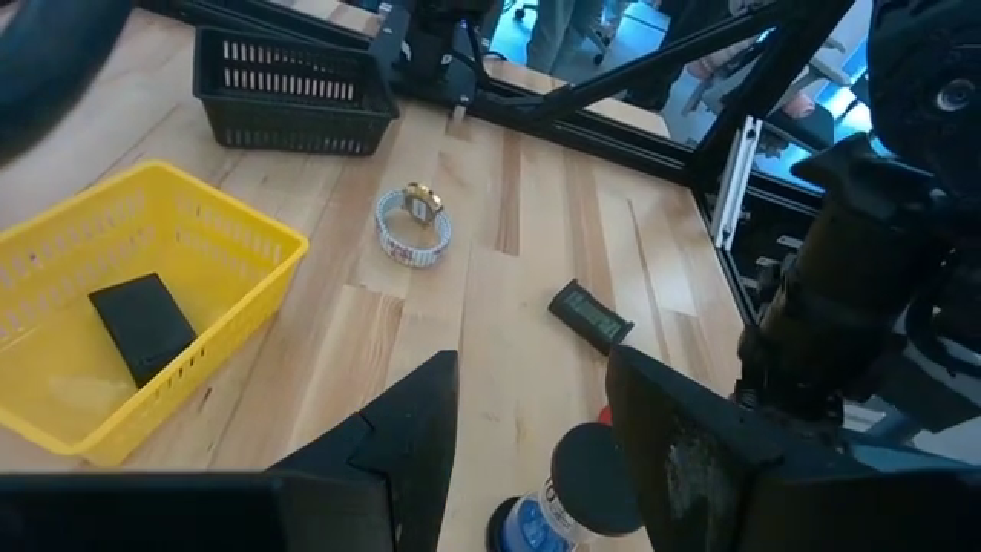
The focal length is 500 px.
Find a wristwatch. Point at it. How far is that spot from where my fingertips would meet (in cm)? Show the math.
Where the fingertips would meet: pixel (540, 367), depth ≈ 11.0 cm
Wristwatch: pixel (414, 198), depth ≈ 40.1 cm
Forward = object depth - fingertip depth = 40.1 - 11.0 = 29.1 cm
Right of the fingertips ≈ -7.4 cm
Down from the fingertips ≈ -8.5 cm
Straight-line distance = √(forward² + right² + down²) = √(29.1² + (-7.4)² + (-8.5)²) = 31.2 cm
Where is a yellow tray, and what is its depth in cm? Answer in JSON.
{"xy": [150, 223], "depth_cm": 30.8}
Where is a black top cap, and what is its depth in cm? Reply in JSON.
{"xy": [590, 480], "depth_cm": 20.3}
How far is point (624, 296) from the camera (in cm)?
44.5
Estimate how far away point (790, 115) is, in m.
2.009
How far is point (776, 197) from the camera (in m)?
0.646
